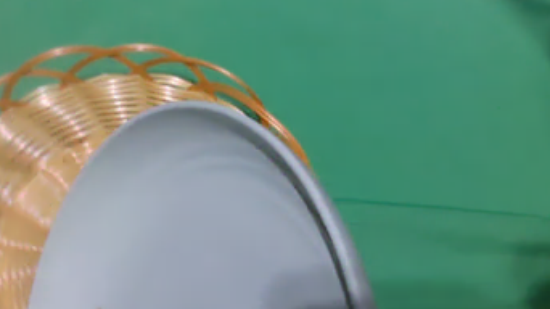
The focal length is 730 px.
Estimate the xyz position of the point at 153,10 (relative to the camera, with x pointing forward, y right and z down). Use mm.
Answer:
(401, -67, -79)

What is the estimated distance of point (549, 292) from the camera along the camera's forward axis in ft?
1.241

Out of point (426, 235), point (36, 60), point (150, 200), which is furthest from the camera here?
point (426, 235)

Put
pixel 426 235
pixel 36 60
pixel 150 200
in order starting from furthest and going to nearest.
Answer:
pixel 426 235 > pixel 36 60 > pixel 150 200

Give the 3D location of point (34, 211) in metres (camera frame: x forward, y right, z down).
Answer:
(0.375, -0.126, 0.030)

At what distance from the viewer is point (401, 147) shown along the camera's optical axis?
387mm

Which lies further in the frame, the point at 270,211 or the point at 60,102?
the point at 60,102

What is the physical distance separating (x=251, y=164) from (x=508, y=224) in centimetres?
22.2

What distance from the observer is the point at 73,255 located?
0.762 ft

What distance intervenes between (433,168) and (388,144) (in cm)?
2.6

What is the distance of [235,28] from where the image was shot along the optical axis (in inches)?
15.64

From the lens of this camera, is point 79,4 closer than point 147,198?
No

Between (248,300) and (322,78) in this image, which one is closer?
(248,300)

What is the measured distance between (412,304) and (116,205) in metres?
0.203

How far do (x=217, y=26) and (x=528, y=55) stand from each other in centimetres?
16.5

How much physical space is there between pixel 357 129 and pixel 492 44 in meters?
0.084

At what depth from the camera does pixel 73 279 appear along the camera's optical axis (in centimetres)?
23.2

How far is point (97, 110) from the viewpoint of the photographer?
1.230 feet

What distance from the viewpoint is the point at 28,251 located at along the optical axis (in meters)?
0.373

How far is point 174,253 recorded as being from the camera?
219 millimetres

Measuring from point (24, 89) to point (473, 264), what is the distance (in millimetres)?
252

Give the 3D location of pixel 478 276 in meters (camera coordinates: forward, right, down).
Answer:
(0.379, 0.105, 0.063)

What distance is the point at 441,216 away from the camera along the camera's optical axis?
382 millimetres
